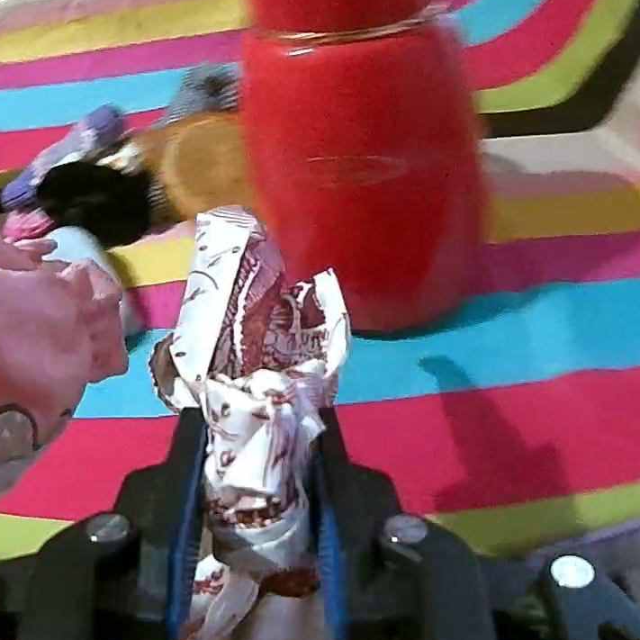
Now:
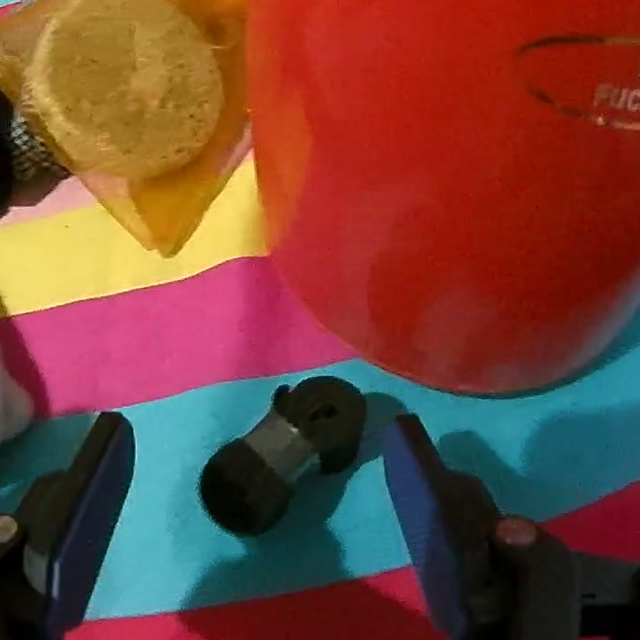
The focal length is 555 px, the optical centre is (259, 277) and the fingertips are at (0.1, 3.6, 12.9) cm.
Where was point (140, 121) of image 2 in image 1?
[219, 192]
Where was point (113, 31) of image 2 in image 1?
[209, 143]
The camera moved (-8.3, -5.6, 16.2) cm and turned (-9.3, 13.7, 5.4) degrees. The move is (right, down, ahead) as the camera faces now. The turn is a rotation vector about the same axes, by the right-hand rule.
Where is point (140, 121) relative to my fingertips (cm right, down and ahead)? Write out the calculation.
Same point in image 1: (219, 192)
Lens distortion: small
Corrected for the turn = (219, 192) rotated by (9.3, -13.7, -5.4) degrees = (63, 101)
Parallax in x = 63 - 140 = -77 px
Pixels from centre = 63 - 259 = -196 px
Depth = (focal length · move right - pixels from centre · move ahead) / parallax = (555 · (-8.3) - (-196) · 16.2) / (-77) = (-4606.5 - (-3175.2)) / (-77) = -1431.3 / (-77) = 18.6 cm
Right of the camera ≈ -4.2 cm
Down from the camera ≈ -5.5 cm
Offset = (right, down, depth) - fingertips = (-4.2, -5.5, 18.6) - (0.1, 3.6, 12.9) = (-4.3, -9.1, 5.7) cm
Between the fingers? no
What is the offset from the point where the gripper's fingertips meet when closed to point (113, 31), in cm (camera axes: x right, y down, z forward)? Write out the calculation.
Same point in image 1: (209, 143)
Lens distortion: too large to triangulate
Depth by eye ≈ 18.6 cm
Right of the camera ≈ -5.4 cm
Down from the camera ≈ -9.1 cm
Offset = (right, down, depth) - fingertips = (-5.4, -9.1, 18.6) - (0.1, 3.6, 12.9) = (-5.5, -12.7, 5.7) cm
Between the fingers? no
